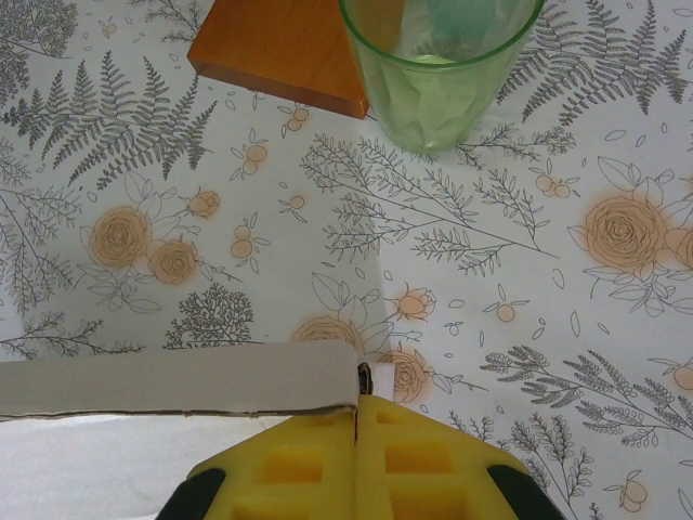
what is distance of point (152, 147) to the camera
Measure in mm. around 273 mm
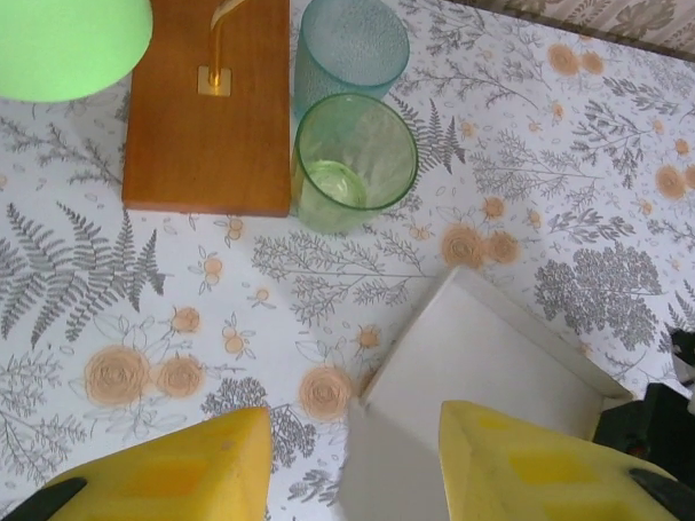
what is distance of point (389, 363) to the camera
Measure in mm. around 350 mm
